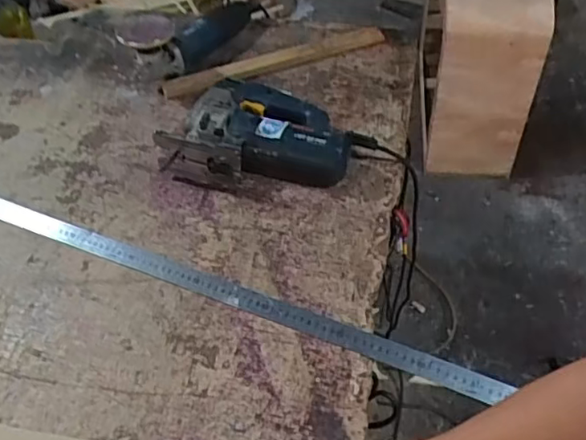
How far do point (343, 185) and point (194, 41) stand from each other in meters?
0.409

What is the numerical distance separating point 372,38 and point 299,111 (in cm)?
24.5

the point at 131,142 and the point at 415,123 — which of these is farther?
the point at 415,123

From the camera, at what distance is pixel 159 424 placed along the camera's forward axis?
2.072 ft

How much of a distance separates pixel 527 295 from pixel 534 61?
0.575 meters

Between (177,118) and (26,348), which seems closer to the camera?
(26,348)

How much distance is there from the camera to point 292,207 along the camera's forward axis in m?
0.804

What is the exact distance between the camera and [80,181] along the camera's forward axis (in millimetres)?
858

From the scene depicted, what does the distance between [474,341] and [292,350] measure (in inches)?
35.36

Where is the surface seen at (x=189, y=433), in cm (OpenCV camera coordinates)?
(-10.8, 22.4, 62.4)

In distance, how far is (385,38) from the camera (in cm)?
102.7

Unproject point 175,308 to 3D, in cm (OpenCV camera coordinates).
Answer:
(-14.2, 10.7, 71.6)

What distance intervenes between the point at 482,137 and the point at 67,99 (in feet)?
3.603

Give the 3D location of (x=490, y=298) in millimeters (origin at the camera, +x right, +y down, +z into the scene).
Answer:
(503, 200, 1518)

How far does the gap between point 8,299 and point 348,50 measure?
25.87 inches

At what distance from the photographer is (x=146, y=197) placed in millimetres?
829

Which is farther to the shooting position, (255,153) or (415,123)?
(415,123)

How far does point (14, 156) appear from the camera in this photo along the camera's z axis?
89.4 cm

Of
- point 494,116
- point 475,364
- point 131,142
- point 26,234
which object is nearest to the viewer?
point 26,234

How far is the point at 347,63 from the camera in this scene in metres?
1.002

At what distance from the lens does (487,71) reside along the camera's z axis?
147.2 cm

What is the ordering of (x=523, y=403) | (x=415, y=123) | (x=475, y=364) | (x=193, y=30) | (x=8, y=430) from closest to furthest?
(x=523, y=403), (x=8, y=430), (x=193, y=30), (x=475, y=364), (x=415, y=123)

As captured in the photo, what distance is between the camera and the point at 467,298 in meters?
1.527
